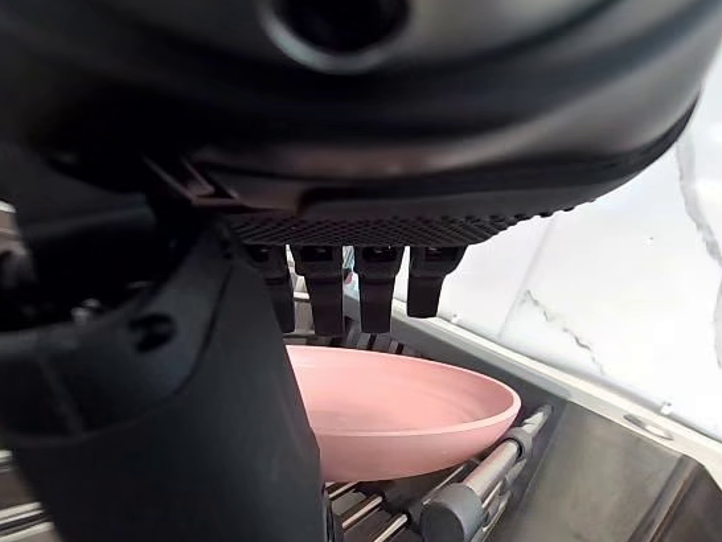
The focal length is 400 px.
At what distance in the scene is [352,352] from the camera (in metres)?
0.325

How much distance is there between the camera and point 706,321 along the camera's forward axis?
1.141 feet

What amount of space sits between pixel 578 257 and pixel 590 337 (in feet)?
0.278

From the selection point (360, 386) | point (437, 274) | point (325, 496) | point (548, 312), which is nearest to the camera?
point (325, 496)

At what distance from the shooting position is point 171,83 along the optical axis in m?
0.045

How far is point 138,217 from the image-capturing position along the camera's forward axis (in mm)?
50

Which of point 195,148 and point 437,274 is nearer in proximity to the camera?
point 195,148

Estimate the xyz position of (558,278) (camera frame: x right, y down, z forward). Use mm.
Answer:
(212, 8, 419)

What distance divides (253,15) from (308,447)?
0.067m

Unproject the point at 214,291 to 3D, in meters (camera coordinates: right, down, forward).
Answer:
(-0.020, 0.003, 0.055)

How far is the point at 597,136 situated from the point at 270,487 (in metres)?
0.070

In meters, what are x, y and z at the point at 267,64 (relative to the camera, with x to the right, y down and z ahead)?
(-0.010, -0.022, 0.044)

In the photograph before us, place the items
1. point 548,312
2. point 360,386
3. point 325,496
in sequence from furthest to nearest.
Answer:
point 548,312
point 360,386
point 325,496

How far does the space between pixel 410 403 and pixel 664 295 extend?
27.7 cm

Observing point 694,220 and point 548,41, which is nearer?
point 548,41

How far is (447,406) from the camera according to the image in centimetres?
26.5

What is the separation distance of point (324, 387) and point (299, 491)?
0.728ft

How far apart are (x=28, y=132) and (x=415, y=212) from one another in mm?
51

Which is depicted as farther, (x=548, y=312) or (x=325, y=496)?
(x=548, y=312)

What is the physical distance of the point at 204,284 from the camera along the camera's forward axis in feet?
0.175

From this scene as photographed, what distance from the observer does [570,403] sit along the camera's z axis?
269mm

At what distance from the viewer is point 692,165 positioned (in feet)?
1.168

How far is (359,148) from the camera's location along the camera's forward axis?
0.169 ft
